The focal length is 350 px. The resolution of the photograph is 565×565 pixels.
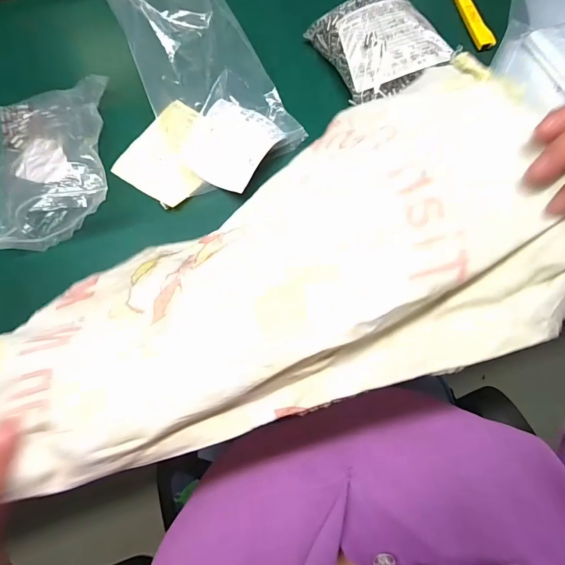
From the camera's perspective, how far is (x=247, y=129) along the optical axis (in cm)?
39.4

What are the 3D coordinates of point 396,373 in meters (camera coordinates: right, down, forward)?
(0.063, 0.049, 0.183)

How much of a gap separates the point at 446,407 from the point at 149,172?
1.306ft

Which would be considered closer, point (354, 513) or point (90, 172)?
point (354, 513)

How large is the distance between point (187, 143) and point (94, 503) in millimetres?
595

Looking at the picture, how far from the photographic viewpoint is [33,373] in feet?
0.822

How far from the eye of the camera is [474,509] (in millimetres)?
210

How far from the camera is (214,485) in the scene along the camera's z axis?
287mm

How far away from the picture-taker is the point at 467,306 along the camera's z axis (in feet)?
0.616

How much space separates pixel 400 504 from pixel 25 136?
528 mm

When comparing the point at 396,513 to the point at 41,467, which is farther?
the point at 396,513

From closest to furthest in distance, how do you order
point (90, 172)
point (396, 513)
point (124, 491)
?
point (396, 513) < point (90, 172) < point (124, 491)

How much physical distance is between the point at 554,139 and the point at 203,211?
32.8 centimetres

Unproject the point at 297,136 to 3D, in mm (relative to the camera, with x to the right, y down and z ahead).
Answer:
(20, -172, 397)

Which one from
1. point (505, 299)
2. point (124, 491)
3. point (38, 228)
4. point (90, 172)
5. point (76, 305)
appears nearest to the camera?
point (505, 299)

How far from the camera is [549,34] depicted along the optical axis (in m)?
0.382

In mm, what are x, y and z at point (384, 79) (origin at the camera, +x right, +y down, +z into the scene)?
(119, -235, 379)

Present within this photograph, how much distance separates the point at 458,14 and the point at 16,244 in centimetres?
60.7

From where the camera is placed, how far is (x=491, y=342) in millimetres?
178

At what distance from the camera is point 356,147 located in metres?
0.272

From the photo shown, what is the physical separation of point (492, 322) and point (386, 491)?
0.458 feet

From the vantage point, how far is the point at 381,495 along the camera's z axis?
23.3 cm
